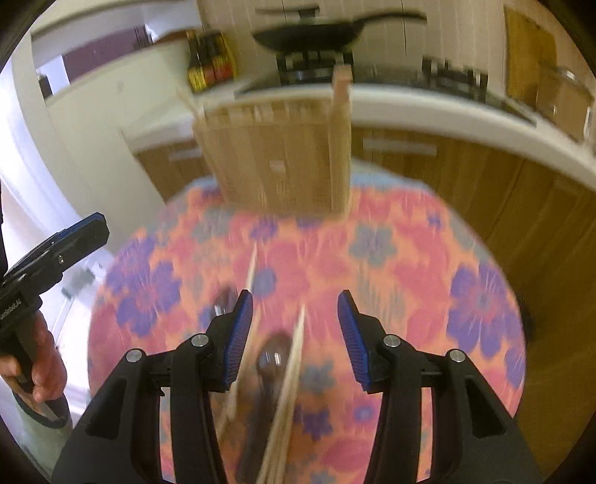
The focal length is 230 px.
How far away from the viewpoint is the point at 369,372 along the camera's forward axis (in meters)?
0.07

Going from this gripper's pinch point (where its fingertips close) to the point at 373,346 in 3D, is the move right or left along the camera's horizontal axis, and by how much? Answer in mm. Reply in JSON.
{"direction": "right", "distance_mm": 28}

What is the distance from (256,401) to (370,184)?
0.32 metres

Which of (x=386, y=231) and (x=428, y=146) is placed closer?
(x=386, y=231)

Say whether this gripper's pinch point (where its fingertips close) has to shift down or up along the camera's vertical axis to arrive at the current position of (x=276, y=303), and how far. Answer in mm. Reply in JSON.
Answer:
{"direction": "down", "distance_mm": 27}

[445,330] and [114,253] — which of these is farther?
[114,253]

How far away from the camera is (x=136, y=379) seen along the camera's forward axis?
0.166ft

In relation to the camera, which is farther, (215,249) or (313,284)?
(215,249)

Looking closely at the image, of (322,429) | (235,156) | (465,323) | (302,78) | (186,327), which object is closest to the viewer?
(322,429)

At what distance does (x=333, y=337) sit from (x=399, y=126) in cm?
34.6

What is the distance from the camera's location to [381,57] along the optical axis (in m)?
0.61

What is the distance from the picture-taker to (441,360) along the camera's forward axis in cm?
6.6

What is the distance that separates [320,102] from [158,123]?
49.3cm

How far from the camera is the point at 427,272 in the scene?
22.4 cm

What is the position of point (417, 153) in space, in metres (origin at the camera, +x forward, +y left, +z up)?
(0.364, -0.226, 0.168)

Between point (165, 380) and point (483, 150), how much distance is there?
1.727ft

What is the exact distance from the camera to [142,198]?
0.58 metres

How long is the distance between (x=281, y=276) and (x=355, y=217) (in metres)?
0.12

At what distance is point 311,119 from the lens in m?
0.19

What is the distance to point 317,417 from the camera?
0.511 ft

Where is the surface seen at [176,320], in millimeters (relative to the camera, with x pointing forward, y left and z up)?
(233, 143, -93)

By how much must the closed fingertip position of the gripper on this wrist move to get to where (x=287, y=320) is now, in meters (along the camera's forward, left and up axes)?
(0.090, 0.011, -0.041)

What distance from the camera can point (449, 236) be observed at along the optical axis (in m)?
0.25

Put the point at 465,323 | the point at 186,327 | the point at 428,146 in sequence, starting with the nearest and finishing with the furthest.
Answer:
the point at 465,323
the point at 186,327
the point at 428,146

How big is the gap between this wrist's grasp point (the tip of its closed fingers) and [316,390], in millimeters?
106

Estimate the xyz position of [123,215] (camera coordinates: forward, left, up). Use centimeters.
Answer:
(52.4, 50.5, 7.9)

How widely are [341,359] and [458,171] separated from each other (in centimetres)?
42.2
